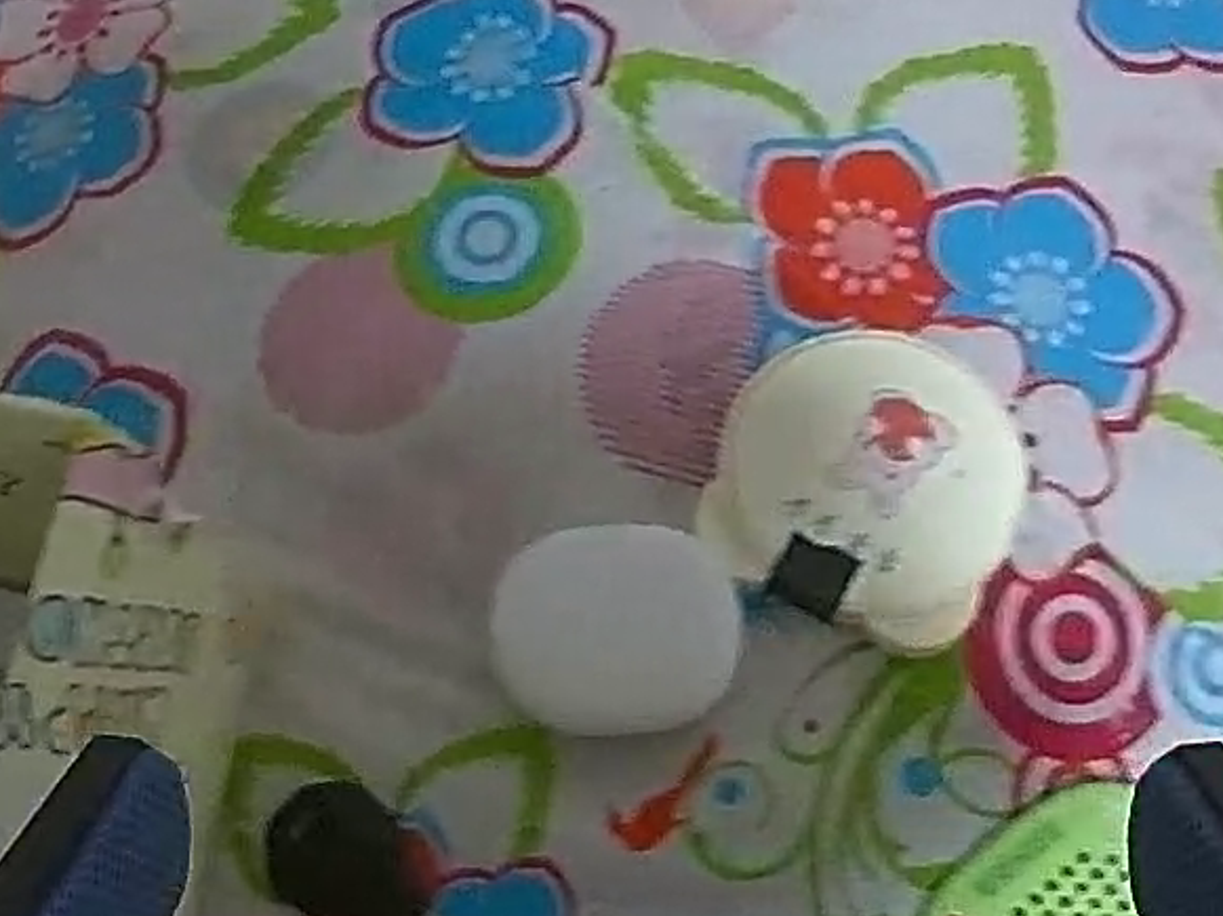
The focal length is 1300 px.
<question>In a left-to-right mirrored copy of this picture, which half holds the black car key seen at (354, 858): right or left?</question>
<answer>right</answer>
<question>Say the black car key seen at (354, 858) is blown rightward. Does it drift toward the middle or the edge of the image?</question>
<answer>the middle</answer>
